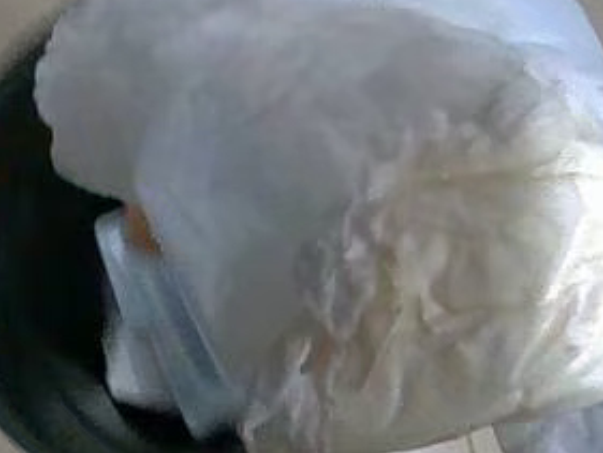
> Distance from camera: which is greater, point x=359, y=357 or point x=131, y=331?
point x=131, y=331
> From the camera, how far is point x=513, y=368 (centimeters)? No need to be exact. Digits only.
6
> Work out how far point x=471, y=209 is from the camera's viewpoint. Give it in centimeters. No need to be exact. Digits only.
7
